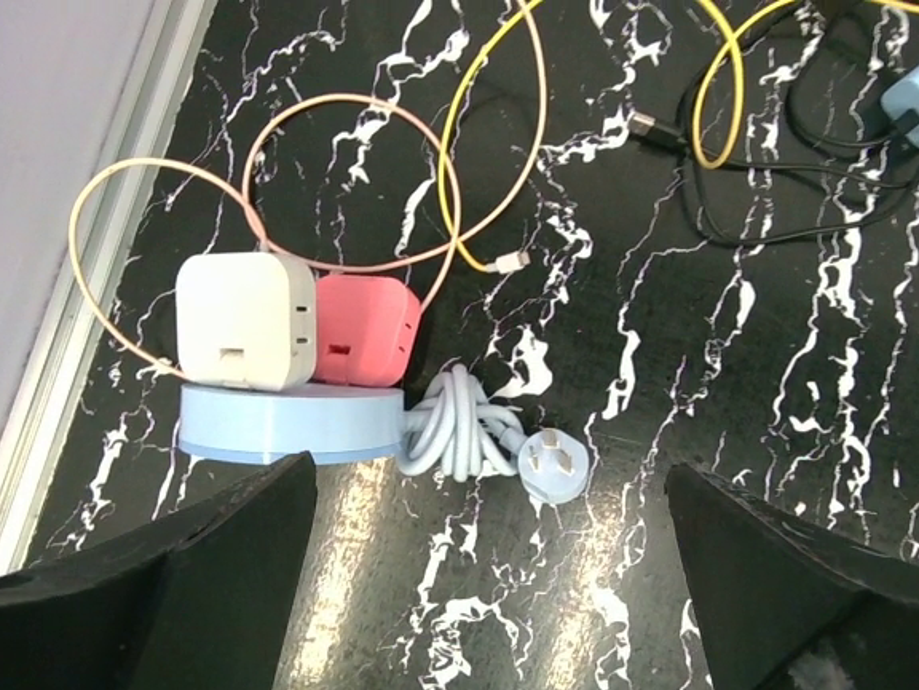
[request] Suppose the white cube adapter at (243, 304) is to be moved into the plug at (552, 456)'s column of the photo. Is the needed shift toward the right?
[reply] yes
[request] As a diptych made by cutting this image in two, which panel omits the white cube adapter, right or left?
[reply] right
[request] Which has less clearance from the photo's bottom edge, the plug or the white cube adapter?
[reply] the plug
